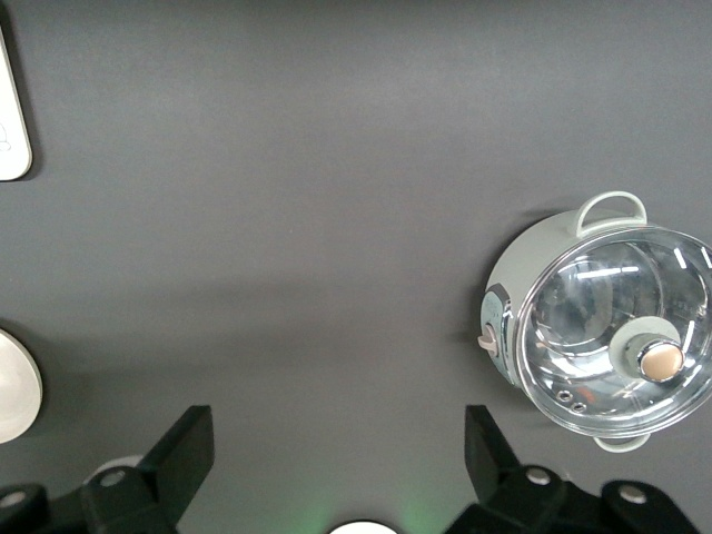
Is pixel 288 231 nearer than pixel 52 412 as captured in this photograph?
Yes

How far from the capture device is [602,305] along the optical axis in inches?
20.69

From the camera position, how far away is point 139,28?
0.50 metres

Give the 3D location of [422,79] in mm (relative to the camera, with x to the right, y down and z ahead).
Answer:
(75, -226, 511)

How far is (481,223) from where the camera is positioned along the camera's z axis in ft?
1.82

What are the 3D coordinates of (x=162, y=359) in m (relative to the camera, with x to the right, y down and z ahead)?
(-0.281, 0.131, 0.614)

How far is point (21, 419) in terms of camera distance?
0.61 metres

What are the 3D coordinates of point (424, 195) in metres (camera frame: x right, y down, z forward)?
(0.083, -0.093, 0.548)

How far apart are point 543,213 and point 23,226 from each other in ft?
2.24

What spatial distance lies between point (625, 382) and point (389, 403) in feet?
0.99

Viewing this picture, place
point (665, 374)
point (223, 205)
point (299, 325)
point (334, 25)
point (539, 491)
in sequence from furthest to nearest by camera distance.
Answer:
point (299, 325)
point (223, 205)
point (334, 25)
point (665, 374)
point (539, 491)

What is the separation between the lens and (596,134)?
0.53 metres

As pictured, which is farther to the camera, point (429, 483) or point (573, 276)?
point (429, 483)

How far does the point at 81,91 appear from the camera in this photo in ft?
1.71

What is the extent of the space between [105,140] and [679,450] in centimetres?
91.8

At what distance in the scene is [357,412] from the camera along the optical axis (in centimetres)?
63.2

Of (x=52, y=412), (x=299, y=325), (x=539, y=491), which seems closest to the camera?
(x=539, y=491)

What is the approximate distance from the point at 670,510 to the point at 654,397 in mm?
474

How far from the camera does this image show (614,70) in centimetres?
50.6

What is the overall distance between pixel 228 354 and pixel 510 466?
550 millimetres

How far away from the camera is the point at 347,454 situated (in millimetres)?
652

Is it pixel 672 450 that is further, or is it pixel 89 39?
pixel 672 450

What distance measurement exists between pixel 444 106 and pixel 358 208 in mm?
162
